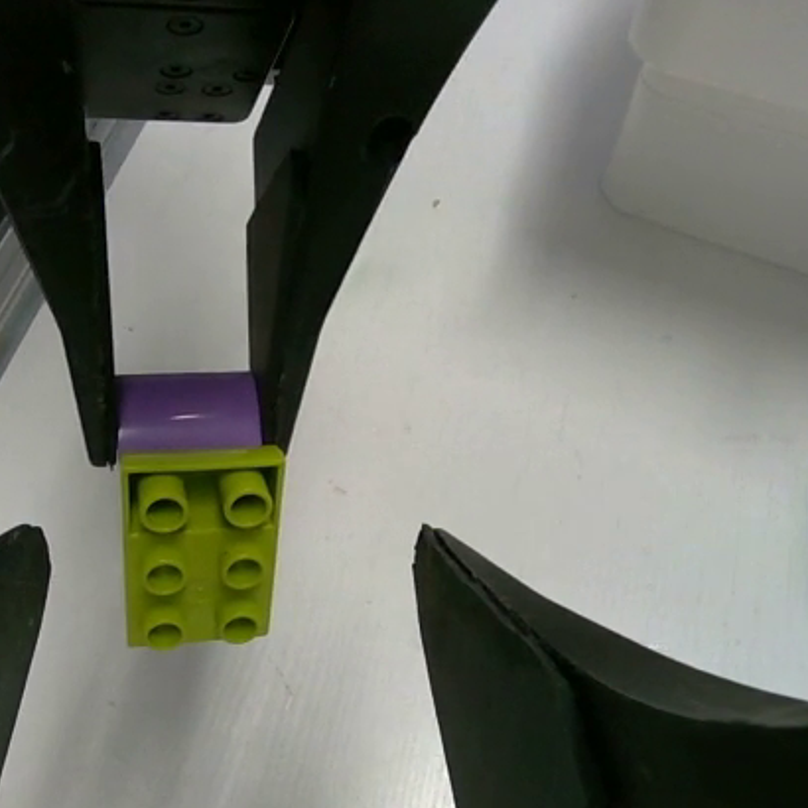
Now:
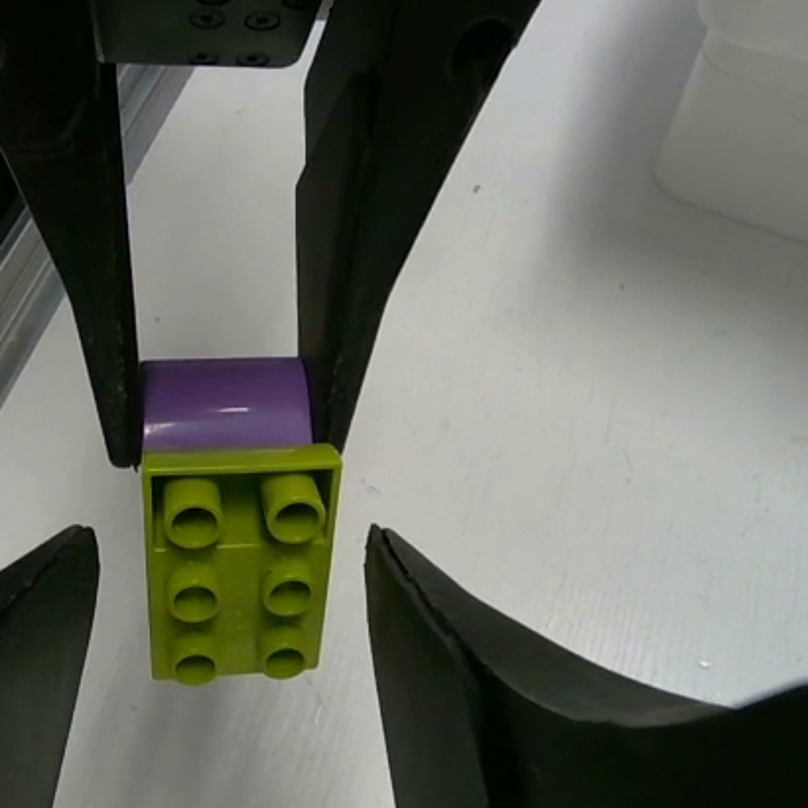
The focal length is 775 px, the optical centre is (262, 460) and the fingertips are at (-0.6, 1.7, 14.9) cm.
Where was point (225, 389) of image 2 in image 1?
[189, 399]
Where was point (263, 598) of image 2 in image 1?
[221, 574]
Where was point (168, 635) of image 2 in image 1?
[141, 607]
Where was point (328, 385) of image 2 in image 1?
[274, 396]
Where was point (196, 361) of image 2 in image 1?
[164, 375]
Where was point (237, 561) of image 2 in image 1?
[200, 543]
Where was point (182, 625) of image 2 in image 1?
[153, 598]
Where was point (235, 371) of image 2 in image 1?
[197, 384]
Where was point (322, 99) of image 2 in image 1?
[267, 158]
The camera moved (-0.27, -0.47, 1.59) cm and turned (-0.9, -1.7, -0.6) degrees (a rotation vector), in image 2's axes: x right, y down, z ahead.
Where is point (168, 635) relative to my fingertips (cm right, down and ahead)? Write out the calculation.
Match in image 1: (141, 607)
Lens distortion: small
Corrected for the turn = (141, 607) rotated by (0.9, 1.7, 0.6) degrees = (163, 593)
Disparity in y = 593 − 635 = -42 px
Pixels from centre = 593 − 460 = 133 px
Depth = (focal length × move down − pixels from centre × move ahead) / disparity = (775 × (-0.47) − 133 × 1.59) / (-42) = (-364.25 − 211.47) / (-42) = -575.72 / (-42) = 13.7 cm
Right of the camera = (x − centre x) × depth / focal length = (168 − 262) × 13.7 / 775 = -1.7 cm
Down from the camera = (y − centre y) × depth / focal length = (635 − 460) × 13.7 / 775 = 3.1 cm
Offset = (right, down, depth) − fingertips = (-1.7, 3.1, 13.7) − (-0.6, 1.7, 14.9) = (-1.1, 1.4, -1.2) cm
Would the fingertips close on that exact spot? yes
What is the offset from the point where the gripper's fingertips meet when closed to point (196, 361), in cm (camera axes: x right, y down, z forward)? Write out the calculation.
Match in image 1: (164, 375)
Lens distortion: small
Corrected for the turn = (164, 375) rotated by (0.9, 1.7, 0.6) degrees = (188, 362)
Disparity in x = 188 − 196 = -8 px, too small to triangulate
Estimated depth ≈ 14.8 cm
Right of the camera = (x − centre x) × depth / focal length = (196 − 262) × 14.8 / 775 = -1.3 cm
Down from the camera = (y − centre y) × depth / focal length = (361 − 460) × 14.8 / 775 = -1.9 cm
Offset = (right, down, depth) − fingertips = (-1.3, -1.9, 14.8) − (-0.6, 1.7, 14.9) = (-0.7, -3.6, -0.1) cm
Would the fingertips close on that exact spot? no
